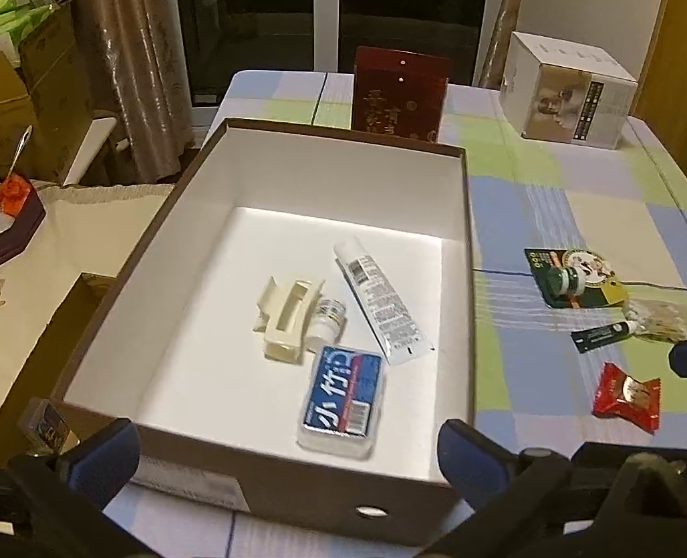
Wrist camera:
the spot at column 308, row 375 depth (from camera): 0.42 m
spatial distance the spot at column 463, row 44 to the spot at column 429, row 17: 0.18 m
foreground pick, the spot at column 140, row 24 vs the spot at column 463, row 44: The spot at column 140, row 24
camera-to-spot at column 95, row 30 distance: 1.39 m
camera-to-spot at column 429, row 17 distance: 1.74 m
distance the spot at column 308, row 375 to the spot at column 351, row 435: 0.08 m
the spot at column 351, row 435 camera depth: 0.35 m
the spot at column 632, row 321 distance to camera: 0.48 m
